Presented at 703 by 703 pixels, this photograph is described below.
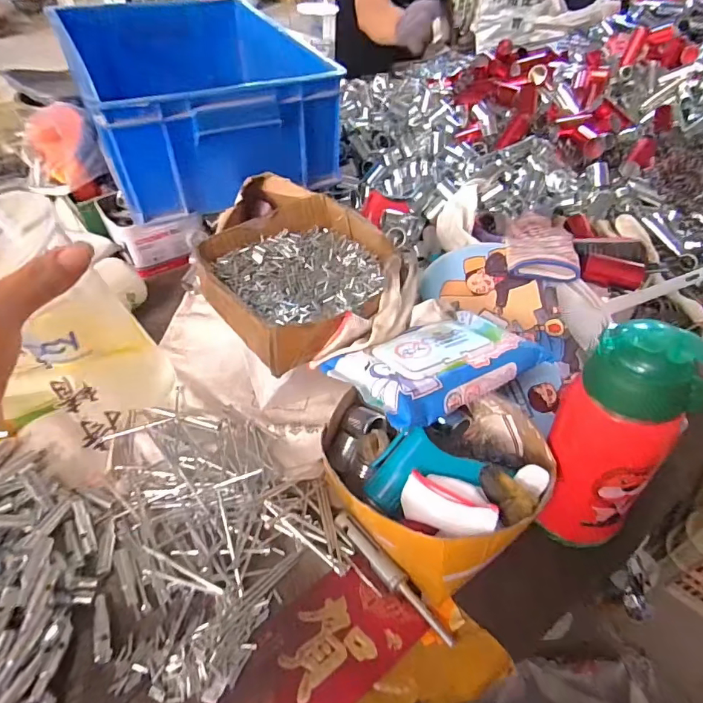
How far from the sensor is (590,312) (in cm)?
47.3

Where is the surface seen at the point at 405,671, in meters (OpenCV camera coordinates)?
(0.041, 0.238, 0.327)

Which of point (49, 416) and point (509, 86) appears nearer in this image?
point (49, 416)

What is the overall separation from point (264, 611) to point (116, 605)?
12.1cm

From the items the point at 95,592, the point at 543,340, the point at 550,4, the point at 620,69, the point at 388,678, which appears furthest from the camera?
the point at 550,4

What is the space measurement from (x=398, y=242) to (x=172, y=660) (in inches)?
21.19

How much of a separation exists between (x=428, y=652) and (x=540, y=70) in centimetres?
93.8

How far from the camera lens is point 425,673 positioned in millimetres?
325

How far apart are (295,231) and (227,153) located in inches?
6.44

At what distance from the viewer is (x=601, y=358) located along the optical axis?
292 mm

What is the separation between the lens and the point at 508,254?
1.629ft

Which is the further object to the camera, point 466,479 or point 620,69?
point 620,69

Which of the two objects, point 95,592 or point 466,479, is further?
point 95,592

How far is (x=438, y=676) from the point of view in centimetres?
32.4

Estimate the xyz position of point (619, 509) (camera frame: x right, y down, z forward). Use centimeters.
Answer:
(21.0, 12.4, 34.3)

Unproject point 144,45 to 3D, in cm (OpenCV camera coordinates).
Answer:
(-34.7, -51.4, 83.9)

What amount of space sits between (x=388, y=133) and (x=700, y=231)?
50.9 cm

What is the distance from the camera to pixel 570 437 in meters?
0.342

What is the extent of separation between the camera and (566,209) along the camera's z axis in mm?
657

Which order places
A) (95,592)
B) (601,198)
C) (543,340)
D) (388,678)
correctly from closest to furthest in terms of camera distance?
(388,678), (95,592), (543,340), (601,198)

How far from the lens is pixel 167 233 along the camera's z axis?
2.256 feet

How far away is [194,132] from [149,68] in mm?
421

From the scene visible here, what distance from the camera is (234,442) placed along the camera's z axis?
1.563 feet
